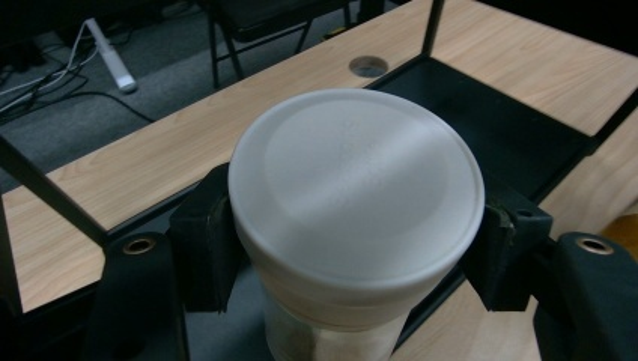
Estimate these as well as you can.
How far does the camera sit from the white-lidded jar near (354, 196), in cm? Just the number. 7.3
distance camera pixel (82, 110)
Give it in cm. Just the number. 174.1
Based on this photo, what's the distance between pixel (82, 110) and the white-lidded jar near (354, 196), in cm? Just the number. 213.9
Give the range difference of pixel (101, 32) relative to pixel (543, 66). Give it in cm. Just the number. 171.1
Estimate how far from the lens pixel (72, 57) is. Give it in cm. Just the number. 199.1
Please compare pixel (423, 103) and pixel (113, 288) and say which is nearer to the camera. pixel (113, 288)
Say the depth of pixel (300, 33). Give it in cm. Just the number. 188.5
Using depth, how far is pixel (543, 66) from pixel (113, 288), in cm? Just the number. 49.5
